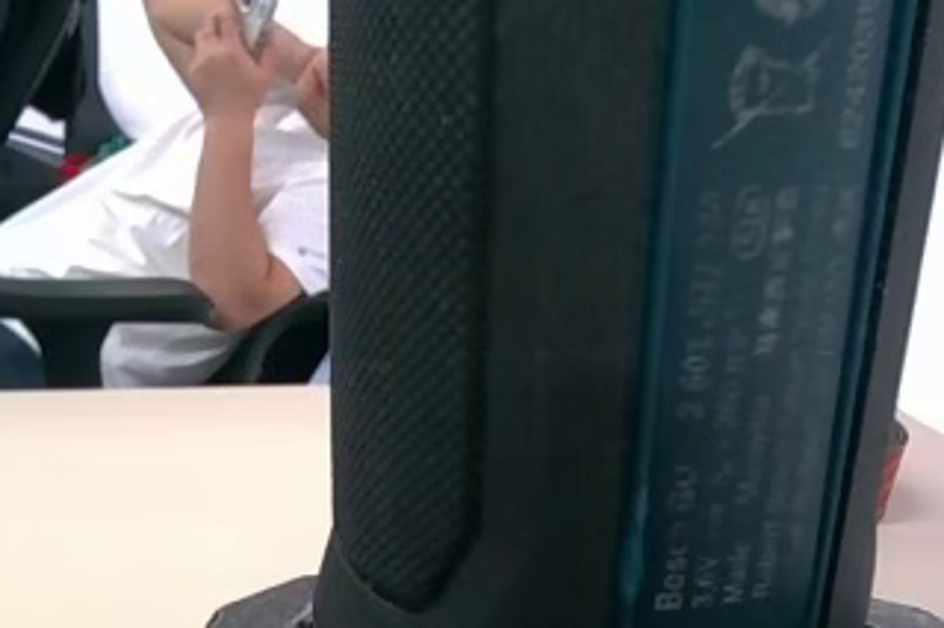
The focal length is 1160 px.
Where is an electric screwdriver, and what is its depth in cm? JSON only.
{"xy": [626, 13], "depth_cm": 5.4}
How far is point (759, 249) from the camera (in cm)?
5.8
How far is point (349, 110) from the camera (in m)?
0.06
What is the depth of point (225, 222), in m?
1.25
